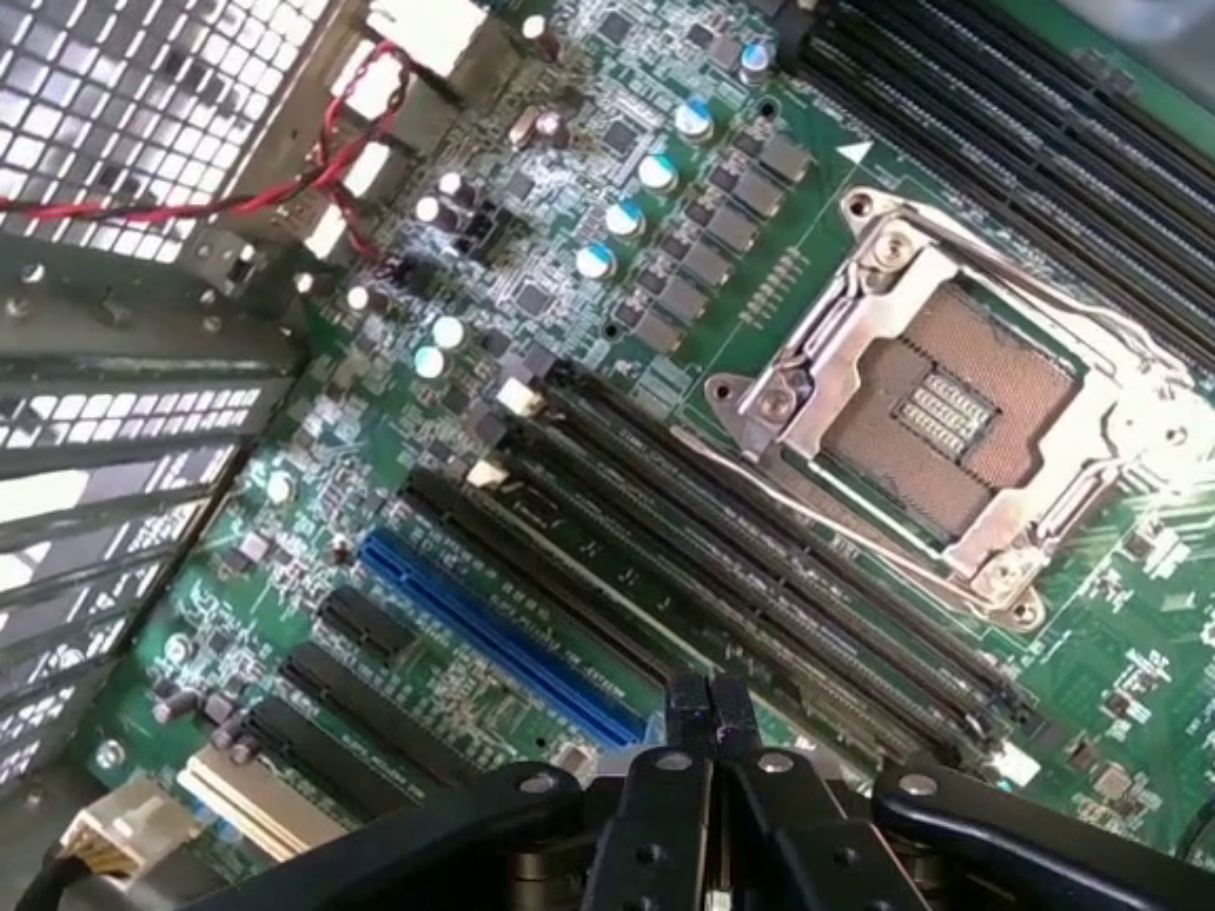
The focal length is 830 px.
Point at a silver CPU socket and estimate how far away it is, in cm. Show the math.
Pixel: (958, 424)
Endpoints: (816, 301), (1093, 507)
Span in pixels = sqrt((1093 - 816)**2 + (507 - 301)**2) = 345 px
True span ~ 8.3 cm
Distance = focal length * true span / span in pixels = 830 * 8.3 / 345 = 20.0 cm
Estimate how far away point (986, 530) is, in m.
0.201
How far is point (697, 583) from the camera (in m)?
0.215
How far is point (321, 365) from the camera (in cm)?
22.4
